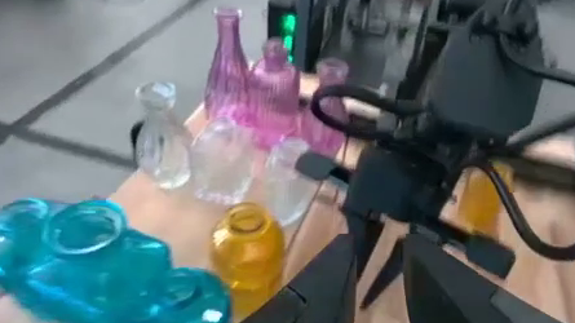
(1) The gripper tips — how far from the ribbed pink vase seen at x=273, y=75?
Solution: It's 395 mm.
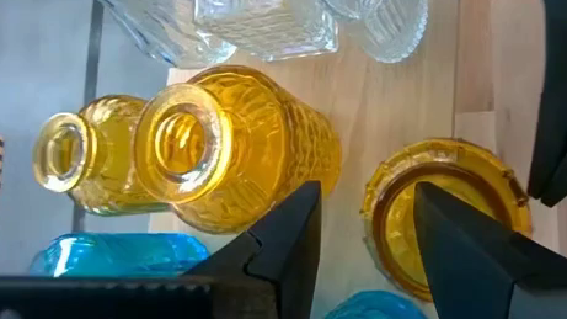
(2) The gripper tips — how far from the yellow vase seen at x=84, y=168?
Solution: It's 132 mm.
